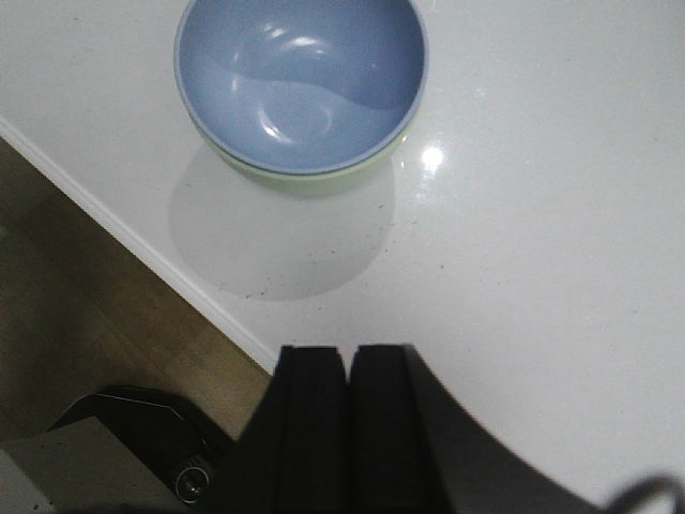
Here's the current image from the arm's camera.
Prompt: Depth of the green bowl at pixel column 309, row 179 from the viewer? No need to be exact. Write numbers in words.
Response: twenty-seven centimetres

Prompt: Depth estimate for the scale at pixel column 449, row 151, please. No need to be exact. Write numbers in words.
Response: not in this picture

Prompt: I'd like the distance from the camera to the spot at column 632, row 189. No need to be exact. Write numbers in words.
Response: thirty-three centimetres

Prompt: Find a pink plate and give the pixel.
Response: can't see any pink plate

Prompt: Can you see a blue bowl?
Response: yes

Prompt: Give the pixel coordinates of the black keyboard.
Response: not in this picture

